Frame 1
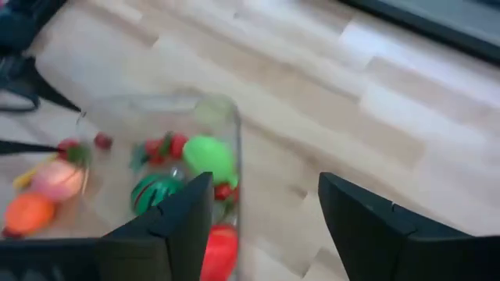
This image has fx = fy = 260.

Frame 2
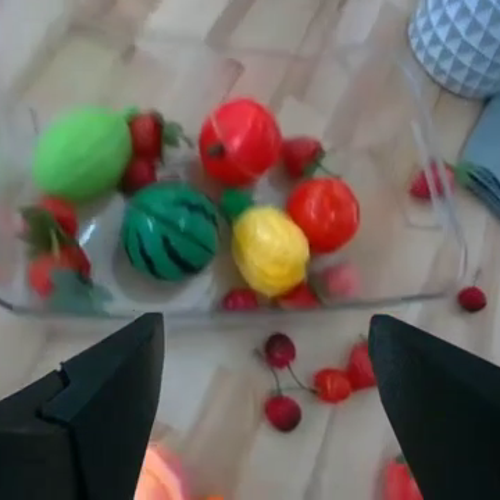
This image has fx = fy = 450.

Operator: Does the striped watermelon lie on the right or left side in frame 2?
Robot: left
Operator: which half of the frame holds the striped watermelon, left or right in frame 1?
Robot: left
